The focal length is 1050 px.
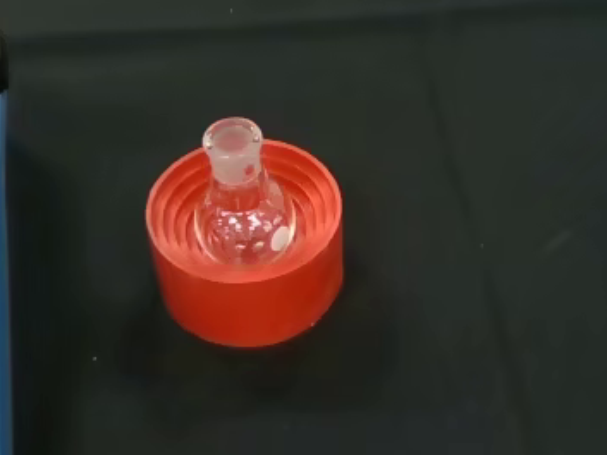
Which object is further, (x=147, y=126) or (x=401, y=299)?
(x=147, y=126)

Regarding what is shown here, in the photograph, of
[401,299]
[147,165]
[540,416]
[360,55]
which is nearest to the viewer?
[540,416]

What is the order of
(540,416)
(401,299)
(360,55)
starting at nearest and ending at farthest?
(540,416)
(401,299)
(360,55)

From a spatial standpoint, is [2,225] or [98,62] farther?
[98,62]

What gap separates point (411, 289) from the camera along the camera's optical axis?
0.526 metres

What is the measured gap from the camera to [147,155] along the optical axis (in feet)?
1.953

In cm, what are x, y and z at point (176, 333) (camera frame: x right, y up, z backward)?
(-6.2, -5.2, -51.2)

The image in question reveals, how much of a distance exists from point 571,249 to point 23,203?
0.292 metres

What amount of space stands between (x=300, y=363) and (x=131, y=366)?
79 mm

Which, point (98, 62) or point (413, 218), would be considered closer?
point (413, 218)

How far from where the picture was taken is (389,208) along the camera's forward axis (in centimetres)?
56.3

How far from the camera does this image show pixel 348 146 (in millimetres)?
595

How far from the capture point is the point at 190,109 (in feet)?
2.037

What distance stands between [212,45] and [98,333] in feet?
0.742

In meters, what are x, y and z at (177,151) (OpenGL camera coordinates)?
(-0.071, 0.043, -0.597)

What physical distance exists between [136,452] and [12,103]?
25.5cm

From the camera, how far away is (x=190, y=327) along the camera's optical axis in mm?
510

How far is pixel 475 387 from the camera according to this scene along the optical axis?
0.487m

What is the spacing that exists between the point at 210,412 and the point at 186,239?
0.270 feet

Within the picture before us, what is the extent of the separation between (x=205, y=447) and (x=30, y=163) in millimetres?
213

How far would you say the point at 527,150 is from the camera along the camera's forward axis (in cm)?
59.0

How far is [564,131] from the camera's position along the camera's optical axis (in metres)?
0.599

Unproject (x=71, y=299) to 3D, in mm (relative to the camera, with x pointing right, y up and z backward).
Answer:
(-116, -36, -528)
